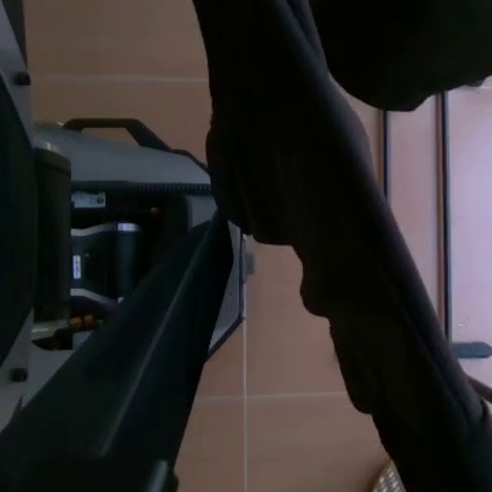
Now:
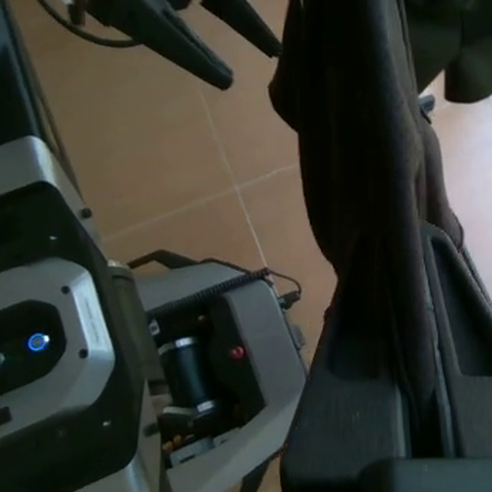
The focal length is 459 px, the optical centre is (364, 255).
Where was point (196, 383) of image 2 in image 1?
[126, 275]
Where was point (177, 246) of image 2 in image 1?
[154, 121]
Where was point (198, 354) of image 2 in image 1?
[138, 247]
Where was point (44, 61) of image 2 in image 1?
out of view
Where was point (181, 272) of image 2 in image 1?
[148, 153]
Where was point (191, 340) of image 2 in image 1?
[136, 228]
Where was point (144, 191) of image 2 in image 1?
[142, 43]
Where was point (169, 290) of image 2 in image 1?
[129, 169]
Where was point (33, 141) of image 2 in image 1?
out of view
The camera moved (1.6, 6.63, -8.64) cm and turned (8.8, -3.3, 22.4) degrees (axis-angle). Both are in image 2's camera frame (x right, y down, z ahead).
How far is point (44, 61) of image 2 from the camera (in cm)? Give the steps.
In image 1: out of view, so can't triangulate
Depth ≈ 136.4 cm
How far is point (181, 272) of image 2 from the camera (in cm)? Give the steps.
In image 1: (148, 153)
Lens distortion: small
Corrected for the turn = (148, 153) rotated by (-8.8, 3.3, -22.4) degrees = (172, 306)
Parallax in y = 306 - 272 = 34 px
Pixels from centre = 306 - 255 = 51 px
Depth = (focal length * move down - pixels from centre * move ahead) / parallax = (459 * 6.63 - 51 * (-8.64)) / 34 = (3043.17 - (-440.64)) / 34 = 3483.81 / 34 = 102.5 cm
